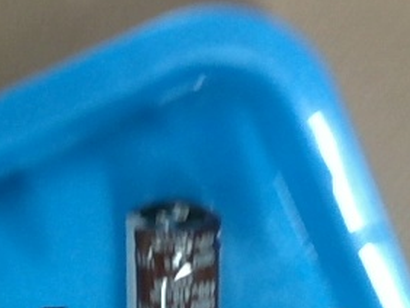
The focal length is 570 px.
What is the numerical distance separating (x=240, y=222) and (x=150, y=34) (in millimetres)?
78

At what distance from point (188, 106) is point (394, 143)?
73 millimetres

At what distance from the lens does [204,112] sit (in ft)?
0.608

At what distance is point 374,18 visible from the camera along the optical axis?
182 millimetres

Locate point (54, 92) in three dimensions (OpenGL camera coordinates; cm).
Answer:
(-3.9, 1.6, -14.9)

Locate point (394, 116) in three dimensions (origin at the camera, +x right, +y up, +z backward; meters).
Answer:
(0.065, 0.013, -0.191)

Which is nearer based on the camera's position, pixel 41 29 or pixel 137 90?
pixel 137 90

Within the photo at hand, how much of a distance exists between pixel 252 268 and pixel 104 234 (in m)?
0.053

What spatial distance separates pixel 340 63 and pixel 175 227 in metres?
0.077

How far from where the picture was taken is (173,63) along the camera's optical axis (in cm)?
14.9

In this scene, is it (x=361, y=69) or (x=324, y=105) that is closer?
(x=324, y=105)

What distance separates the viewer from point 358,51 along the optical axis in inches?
7.27

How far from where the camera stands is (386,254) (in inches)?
6.77

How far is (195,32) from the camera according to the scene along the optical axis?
14.8 centimetres

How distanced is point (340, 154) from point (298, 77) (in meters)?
0.027

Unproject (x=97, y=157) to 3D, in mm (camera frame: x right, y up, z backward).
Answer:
(-35, -1, -187)

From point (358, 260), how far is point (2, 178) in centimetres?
11.7

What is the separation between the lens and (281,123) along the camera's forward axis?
171 mm

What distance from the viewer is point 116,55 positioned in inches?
5.81

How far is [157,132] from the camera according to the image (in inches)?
7.33

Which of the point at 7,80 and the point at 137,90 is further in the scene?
the point at 7,80
